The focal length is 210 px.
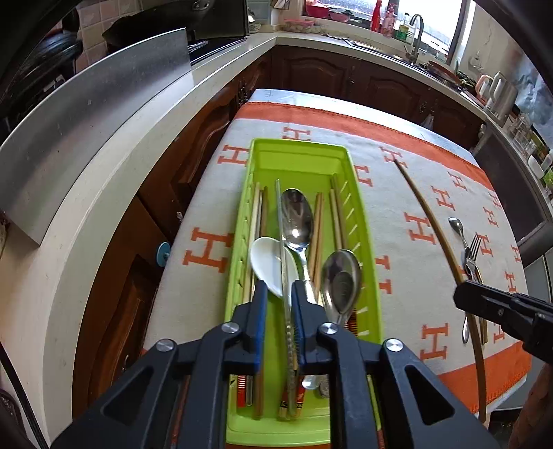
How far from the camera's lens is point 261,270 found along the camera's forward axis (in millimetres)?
190

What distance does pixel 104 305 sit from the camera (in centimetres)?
16.1

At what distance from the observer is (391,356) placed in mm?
58

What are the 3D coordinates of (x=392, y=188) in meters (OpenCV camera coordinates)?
(0.176, -0.069, 0.278)

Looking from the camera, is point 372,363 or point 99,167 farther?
point 99,167

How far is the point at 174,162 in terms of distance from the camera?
265 millimetres

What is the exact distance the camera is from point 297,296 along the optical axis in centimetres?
10.6

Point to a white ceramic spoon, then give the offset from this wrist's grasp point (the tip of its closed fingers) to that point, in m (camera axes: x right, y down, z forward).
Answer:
(268, 263), offset (-0.006, -0.008, 0.065)

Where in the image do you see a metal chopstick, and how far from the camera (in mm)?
(284,249), 198 mm

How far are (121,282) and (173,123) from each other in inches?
7.57

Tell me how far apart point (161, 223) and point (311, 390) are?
26.9cm

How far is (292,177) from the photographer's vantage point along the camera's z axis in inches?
10.60

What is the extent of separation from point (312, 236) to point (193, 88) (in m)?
0.244

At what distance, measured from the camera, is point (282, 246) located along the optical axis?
0.197m

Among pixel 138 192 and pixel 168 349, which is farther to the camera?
pixel 138 192

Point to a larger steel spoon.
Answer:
(296, 218)

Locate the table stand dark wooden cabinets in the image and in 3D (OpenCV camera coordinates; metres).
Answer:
(328, 73), at (0.223, -0.669, 0.672)

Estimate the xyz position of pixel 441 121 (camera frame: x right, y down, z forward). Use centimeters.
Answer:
(81.0, -54.9, 68.3)

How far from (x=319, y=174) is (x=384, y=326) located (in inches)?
8.02

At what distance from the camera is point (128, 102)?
0.169 meters

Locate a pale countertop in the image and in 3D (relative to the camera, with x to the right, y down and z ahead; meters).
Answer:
(104, 180), at (-0.143, -0.045, 0.131)

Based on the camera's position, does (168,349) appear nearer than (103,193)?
Yes
